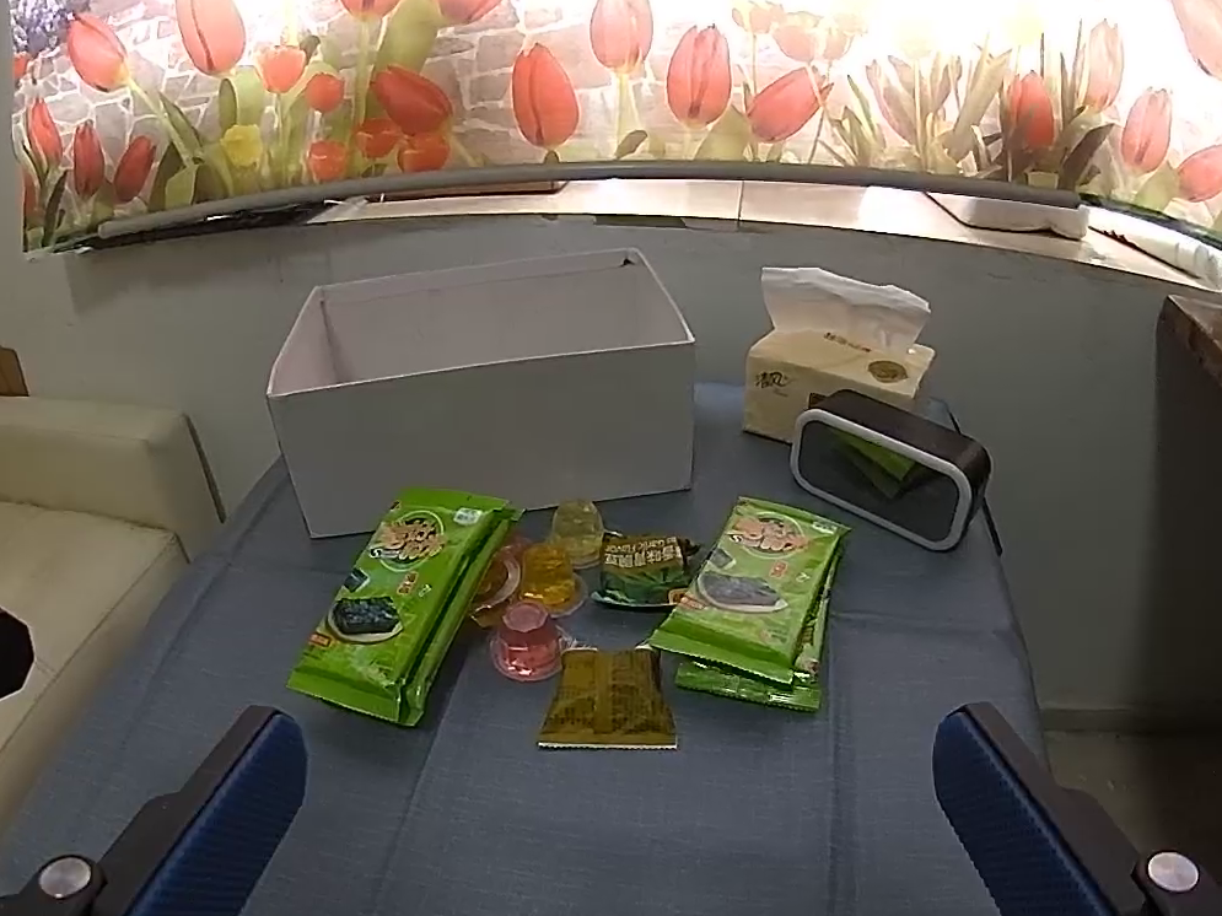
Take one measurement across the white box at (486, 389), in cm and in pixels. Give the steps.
Real span ~ 28.3 cm
Opposite edges: (272, 418), (693, 362)
Apparent span = sqrt((693 - 272)**2 + (418 - 362)**2) = 425 px
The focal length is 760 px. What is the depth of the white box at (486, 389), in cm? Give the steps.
Depth = focal length * real span / apparent span = 760 * 28.3 / 425 = 50.6 cm
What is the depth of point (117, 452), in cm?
91.2
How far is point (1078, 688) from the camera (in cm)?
95.8
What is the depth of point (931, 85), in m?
0.582
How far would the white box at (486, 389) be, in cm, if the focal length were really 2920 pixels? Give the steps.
Depth = focal length * real span / apparent span = 2920 * 28.3 / 425 = 194.4 cm
